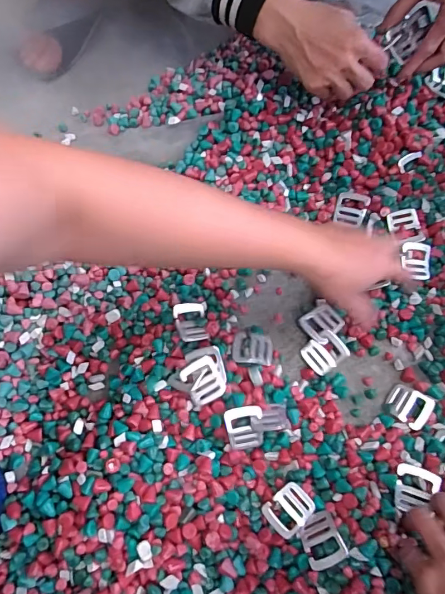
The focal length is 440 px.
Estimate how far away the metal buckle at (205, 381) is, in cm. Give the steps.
Opposite edges: (193, 361), (214, 400)
True size ≈ 4.6 cm
Size in the image = √((214 − 193)² + (400 − 361)²) = 44 px
Depth = focal length × true size ÷ size in the image = 440 × 4.6 ÷ 44 = 46.0 cm
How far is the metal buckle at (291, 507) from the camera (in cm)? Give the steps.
Opposite edges: (272, 527), (307, 493)
True size ≈ 4.7 cm
Size in the image = √((307 − 272)² + (527 − 493)²) = 49 px
Depth = focal length × true size ÷ size in the image = 440 × 4.7 ÷ 49 = 42.2 cm
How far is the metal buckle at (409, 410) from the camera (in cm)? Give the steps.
Opposite edges: (389, 392), (429, 418)
True size ≈ 5.1 cm
Size in the image = √((429 − 389)² + (418 − 392)²) = 48 px
Depth = focal length × true size ÷ size in the image = 440 × 5.1 ÷ 48 = 46.8 cm
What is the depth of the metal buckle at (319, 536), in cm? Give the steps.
Opposite edges: (311, 515), (335, 565)
True size ≈ 5.1 cm
Size in the image = √((335 − 311)² + (565 − 515)²) = 55 px
Depth = focal length × true size ÷ size in the image = 440 × 5.1 ÷ 55 = 40.8 cm
